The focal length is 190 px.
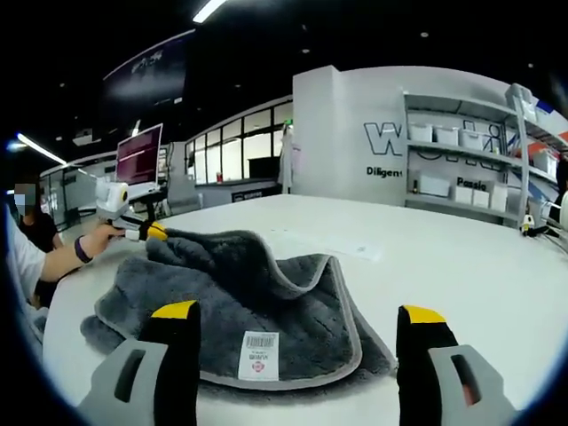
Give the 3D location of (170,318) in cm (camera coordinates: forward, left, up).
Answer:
(7.3, 6.6, -5.2)

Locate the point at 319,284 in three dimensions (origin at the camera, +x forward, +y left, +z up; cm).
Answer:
(20.2, -2.7, -7.2)

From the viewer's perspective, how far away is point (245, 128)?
4.290m

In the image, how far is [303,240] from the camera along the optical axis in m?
0.427

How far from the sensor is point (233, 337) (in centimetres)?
14.0

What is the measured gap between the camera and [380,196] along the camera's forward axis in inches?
95.54

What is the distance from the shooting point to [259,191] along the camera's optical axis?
2668 mm

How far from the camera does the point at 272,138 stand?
3868 mm

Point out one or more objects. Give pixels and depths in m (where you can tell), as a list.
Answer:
- wall (355, 133): 2.385 m
- white barcode label (259, 356): 0.123 m
- white worktop (461, 266)

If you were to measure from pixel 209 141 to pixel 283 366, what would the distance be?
647.4 centimetres

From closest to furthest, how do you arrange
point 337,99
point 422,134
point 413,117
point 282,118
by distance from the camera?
1. point 422,134
2. point 413,117
3. point 337,99
4. point 282,118

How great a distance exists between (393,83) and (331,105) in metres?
1.033

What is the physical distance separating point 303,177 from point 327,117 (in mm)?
1014

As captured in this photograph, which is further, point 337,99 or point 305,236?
point 337,99

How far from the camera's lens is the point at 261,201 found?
968 millimetres

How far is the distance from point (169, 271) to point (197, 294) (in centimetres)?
7.4

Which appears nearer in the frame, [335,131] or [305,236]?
[305,236]

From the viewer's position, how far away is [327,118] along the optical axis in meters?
2.410
